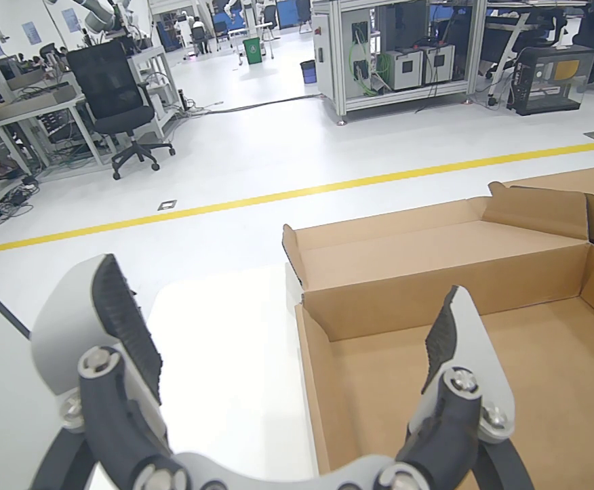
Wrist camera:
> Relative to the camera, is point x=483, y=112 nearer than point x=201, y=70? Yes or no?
yes
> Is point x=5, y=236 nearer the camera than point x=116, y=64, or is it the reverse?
point x=5, y=236
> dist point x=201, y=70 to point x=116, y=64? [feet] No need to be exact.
11 feet
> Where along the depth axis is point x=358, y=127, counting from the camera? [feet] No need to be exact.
10 feet
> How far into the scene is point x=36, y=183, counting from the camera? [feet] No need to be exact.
11 feet
